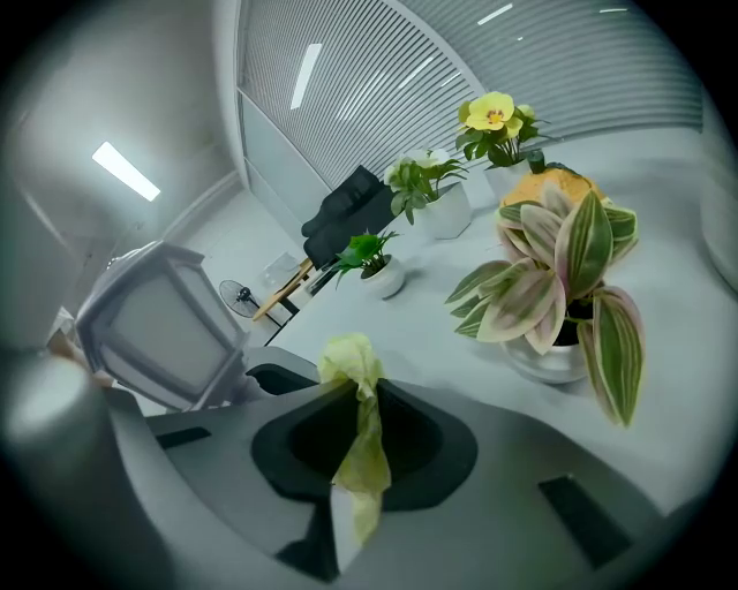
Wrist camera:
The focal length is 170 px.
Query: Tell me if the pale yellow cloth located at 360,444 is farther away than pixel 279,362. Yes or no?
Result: No
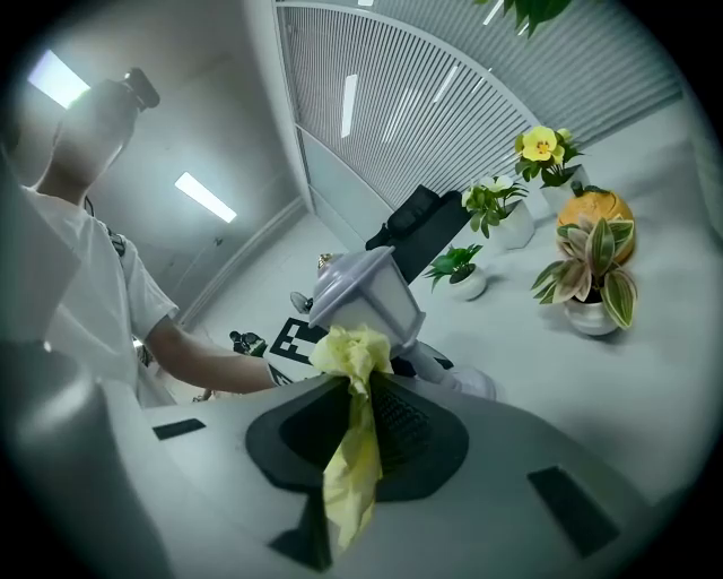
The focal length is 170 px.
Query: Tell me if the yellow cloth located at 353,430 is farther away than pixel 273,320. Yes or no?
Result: No
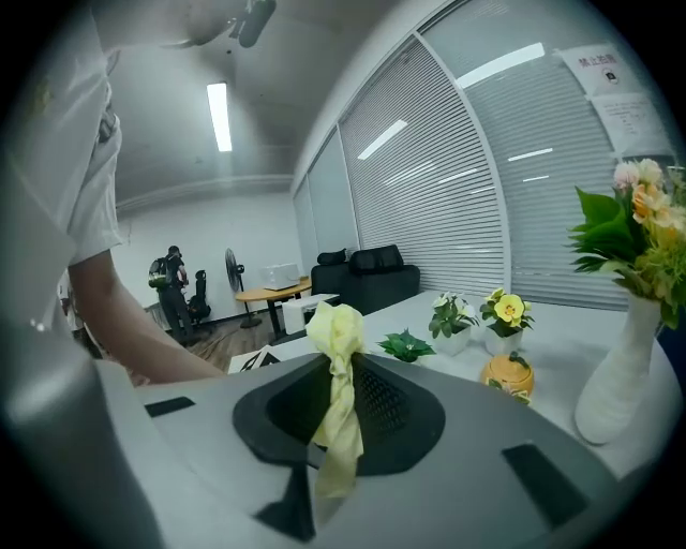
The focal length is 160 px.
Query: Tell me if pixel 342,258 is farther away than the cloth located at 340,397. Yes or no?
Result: Yes
